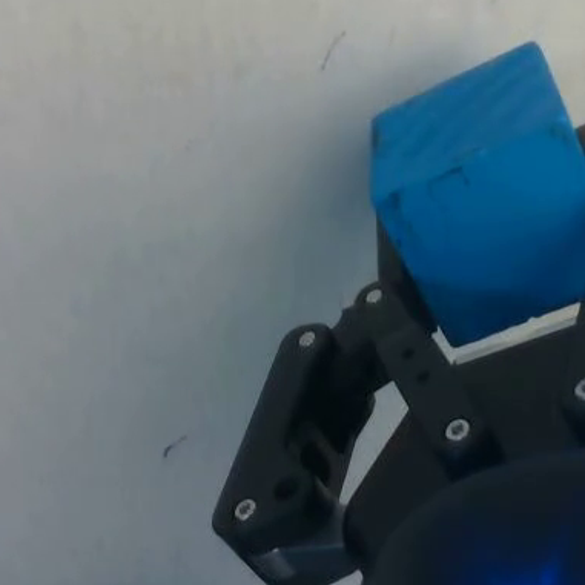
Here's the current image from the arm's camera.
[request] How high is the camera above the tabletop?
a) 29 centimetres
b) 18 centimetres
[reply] a) 29 centimetres
